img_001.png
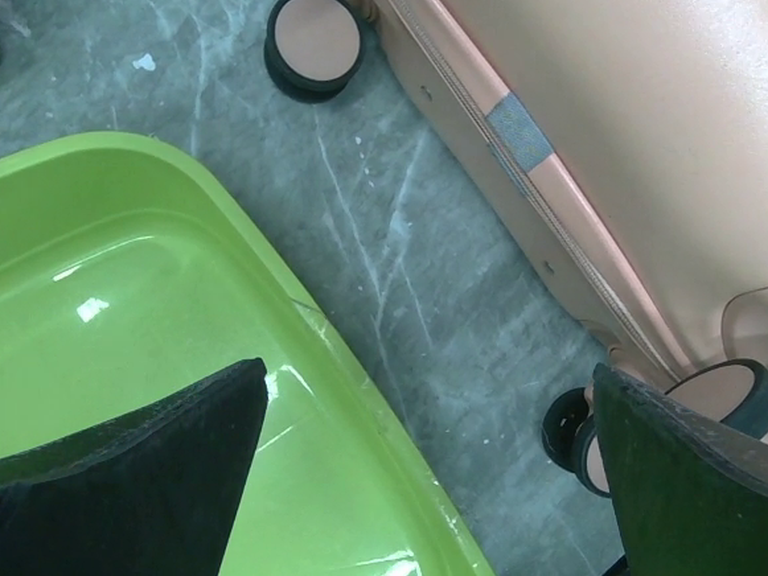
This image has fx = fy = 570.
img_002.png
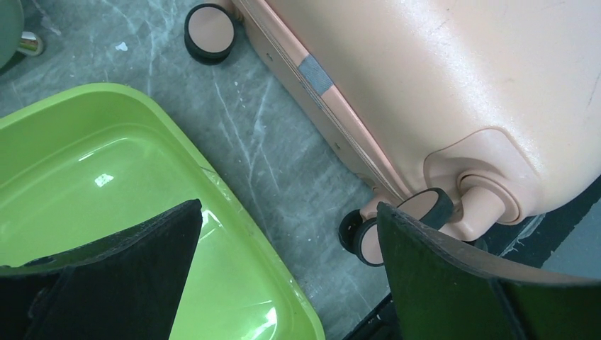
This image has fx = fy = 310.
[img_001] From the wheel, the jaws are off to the left as seen in the photo.
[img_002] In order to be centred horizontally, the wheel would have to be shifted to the right.
